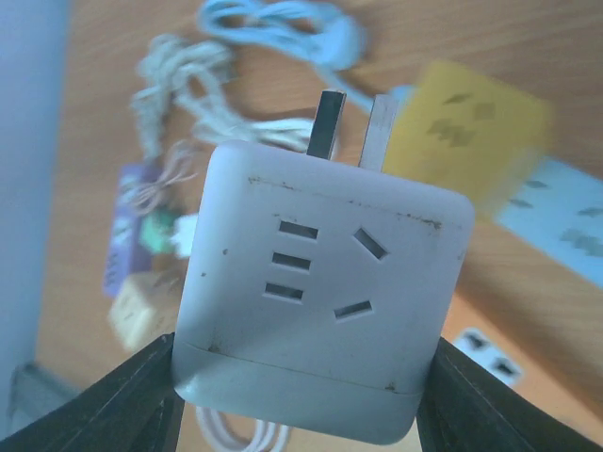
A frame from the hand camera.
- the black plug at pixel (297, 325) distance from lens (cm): Black plug not visible.
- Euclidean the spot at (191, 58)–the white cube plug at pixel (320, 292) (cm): 37.2
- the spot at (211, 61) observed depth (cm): 36.5
